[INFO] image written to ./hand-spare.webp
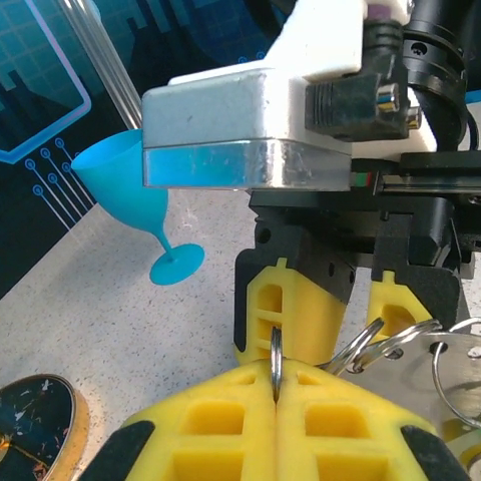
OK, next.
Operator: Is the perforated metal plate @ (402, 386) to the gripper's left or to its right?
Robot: right
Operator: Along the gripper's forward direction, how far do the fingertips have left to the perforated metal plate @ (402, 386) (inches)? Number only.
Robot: 0.6
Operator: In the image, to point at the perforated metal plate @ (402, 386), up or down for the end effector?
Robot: down
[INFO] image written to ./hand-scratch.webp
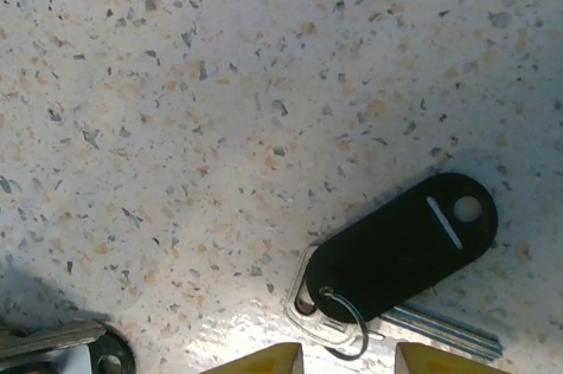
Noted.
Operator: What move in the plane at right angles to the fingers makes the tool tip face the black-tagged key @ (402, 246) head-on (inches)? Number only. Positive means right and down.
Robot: 0.5, -0.5
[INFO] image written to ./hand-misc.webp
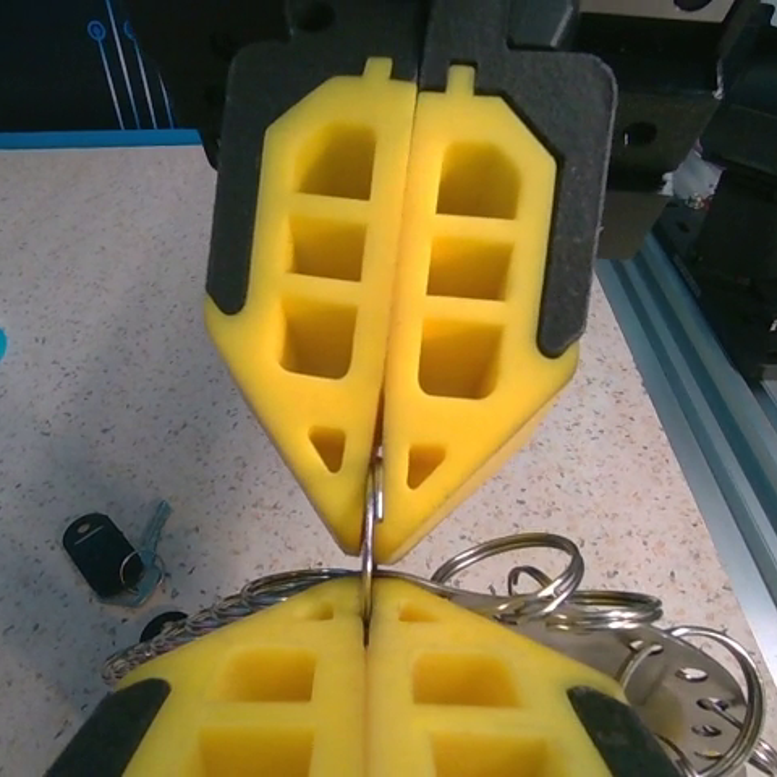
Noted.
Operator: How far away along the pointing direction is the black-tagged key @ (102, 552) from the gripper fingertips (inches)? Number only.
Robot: 5.4
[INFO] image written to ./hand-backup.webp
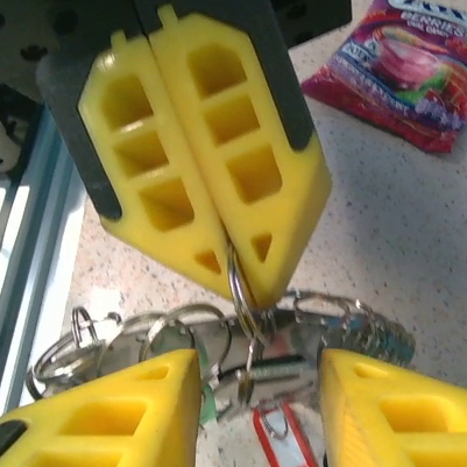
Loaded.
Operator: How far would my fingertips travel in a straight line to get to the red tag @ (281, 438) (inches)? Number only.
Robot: 6.9
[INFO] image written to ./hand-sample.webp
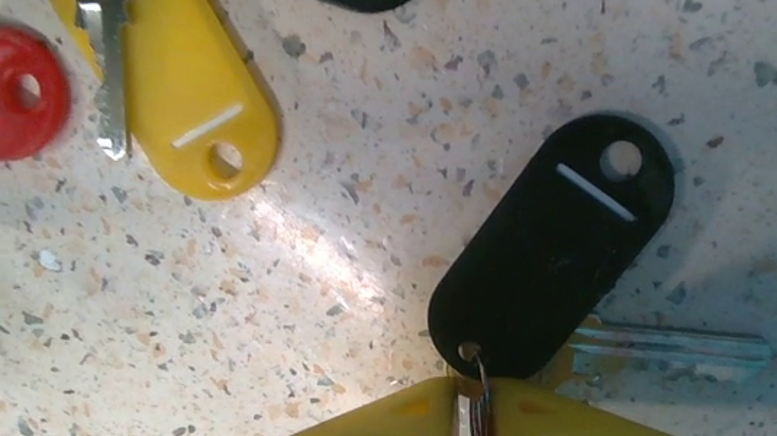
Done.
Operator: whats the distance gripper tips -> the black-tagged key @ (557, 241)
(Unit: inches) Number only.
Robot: 1.2
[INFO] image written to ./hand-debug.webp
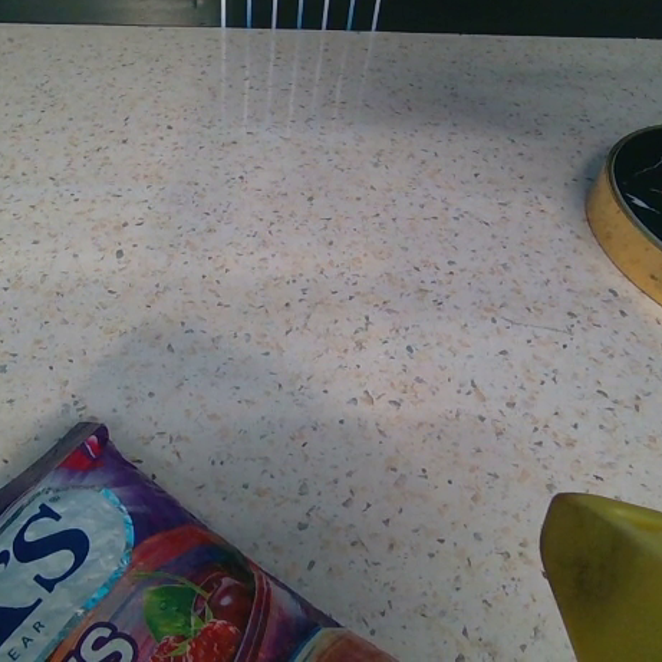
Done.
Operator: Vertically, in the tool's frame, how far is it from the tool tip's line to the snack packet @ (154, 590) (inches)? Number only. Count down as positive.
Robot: 1.5
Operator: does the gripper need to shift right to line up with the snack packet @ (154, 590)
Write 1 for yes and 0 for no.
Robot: 0
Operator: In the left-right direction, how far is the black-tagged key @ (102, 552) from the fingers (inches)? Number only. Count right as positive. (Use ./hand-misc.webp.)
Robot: -4.5
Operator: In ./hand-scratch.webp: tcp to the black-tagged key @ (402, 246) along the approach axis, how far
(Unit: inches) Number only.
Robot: 0.9
